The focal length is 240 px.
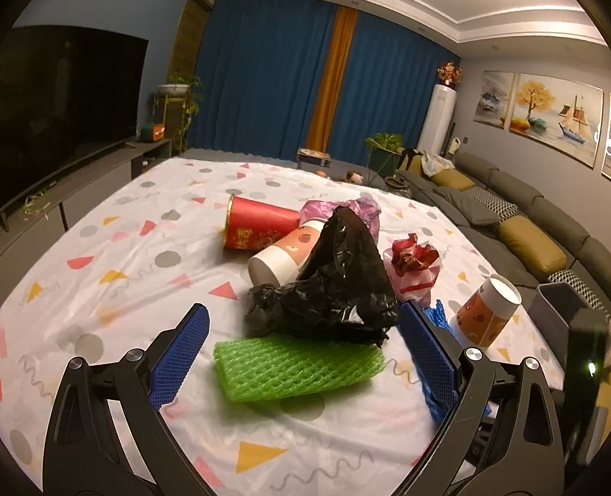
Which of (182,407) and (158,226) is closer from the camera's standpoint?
(182,407)

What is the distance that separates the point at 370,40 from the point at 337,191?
10.592 ft

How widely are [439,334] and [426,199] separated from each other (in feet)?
6.95

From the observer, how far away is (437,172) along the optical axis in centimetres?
230.9

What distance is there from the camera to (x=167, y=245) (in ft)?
0.86

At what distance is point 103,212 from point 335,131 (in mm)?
3158

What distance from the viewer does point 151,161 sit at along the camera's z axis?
1584mm

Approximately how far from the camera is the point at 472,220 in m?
1.51

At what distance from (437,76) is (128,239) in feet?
13.01

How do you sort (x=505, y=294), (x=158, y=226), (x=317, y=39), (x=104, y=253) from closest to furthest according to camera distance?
(x=505, y=294)
(x=104, y=253)
(x=158, y=226)
(x=317, y=39)

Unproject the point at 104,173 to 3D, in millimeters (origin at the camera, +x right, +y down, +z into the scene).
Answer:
(-1138, -406, 965)

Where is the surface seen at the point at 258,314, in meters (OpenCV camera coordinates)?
(-0.043, 0.062, 0.215)

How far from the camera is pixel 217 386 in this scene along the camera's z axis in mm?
147

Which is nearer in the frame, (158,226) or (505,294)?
(505,294)

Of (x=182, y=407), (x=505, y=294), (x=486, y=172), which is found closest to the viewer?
(x=182, y=407)

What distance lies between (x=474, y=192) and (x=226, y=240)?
2.41 metres

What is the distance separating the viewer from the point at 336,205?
0.28m

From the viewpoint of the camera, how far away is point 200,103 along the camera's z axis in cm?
258.9

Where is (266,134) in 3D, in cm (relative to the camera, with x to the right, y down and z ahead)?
(-52.1, -150.3, 292.2)

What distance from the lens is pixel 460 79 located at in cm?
236.6

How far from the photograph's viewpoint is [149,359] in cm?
6.4

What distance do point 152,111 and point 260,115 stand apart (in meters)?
1.48

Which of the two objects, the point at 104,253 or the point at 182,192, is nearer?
the point at 104,253
